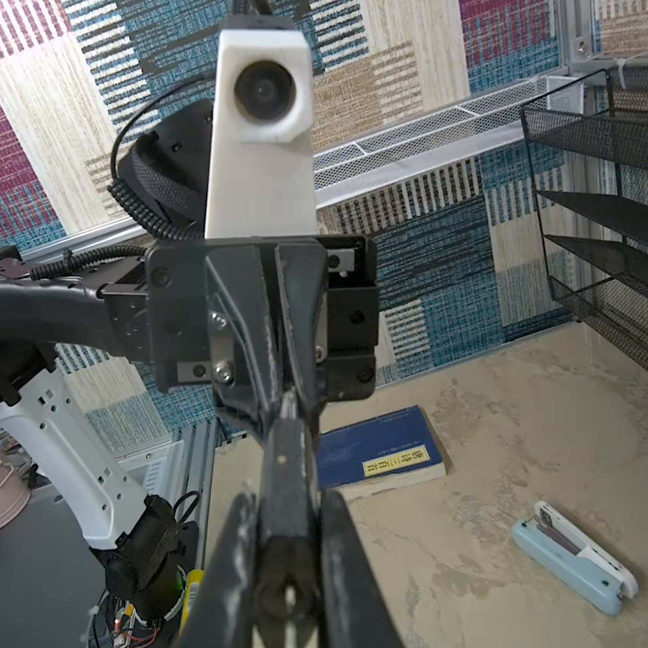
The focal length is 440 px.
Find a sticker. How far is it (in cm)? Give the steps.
Location: (413, 456)
Endpoints: (363, 471), (427, 452)
Span in pixels = √((427 - 363)² + (471 - 452)²) = 67 px
Actual span ≈ 9.2 cm
Distance = focal length × actual span / span in pixels = 440 × 9.2 / 67 = 60.4 cm
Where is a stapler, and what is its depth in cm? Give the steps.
Location: (548, 537)
Endpoints: (560, 579), (591, 540)
Span in pixels = √((591 - 560)² + (579 - 540)²) = 50 px
Actual span ≈ 4.8 cm
Distance = focal length × actual span / span in pixels = 440 × 4.8 / 50 = 42.2 cm
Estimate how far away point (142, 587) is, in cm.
50.5
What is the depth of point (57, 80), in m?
0.64
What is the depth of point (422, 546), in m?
0.52
